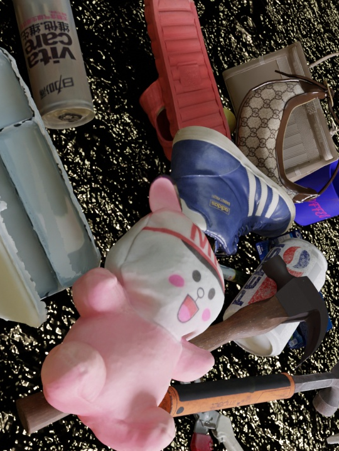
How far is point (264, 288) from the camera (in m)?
0.647
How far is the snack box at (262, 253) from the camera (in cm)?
78.6
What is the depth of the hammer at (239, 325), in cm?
54.4
